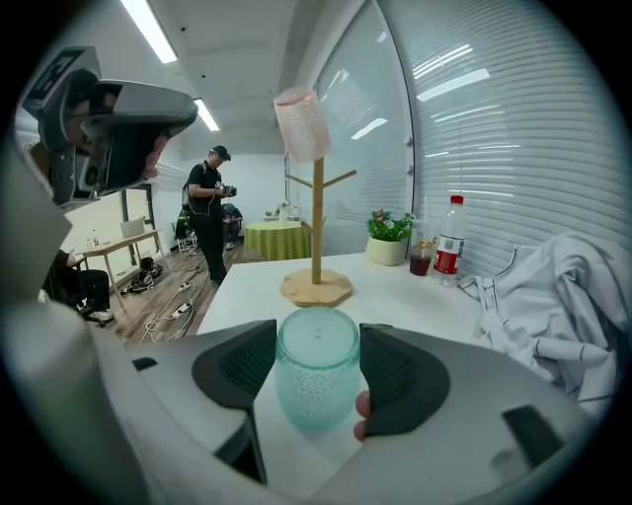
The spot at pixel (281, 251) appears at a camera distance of 1.567 m.
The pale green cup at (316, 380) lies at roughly 0.071 m from the camera.
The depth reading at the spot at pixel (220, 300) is 0.266 m.
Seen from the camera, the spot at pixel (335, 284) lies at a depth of 0.319 m.
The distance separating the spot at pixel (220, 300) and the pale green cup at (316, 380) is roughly 0.279 m.
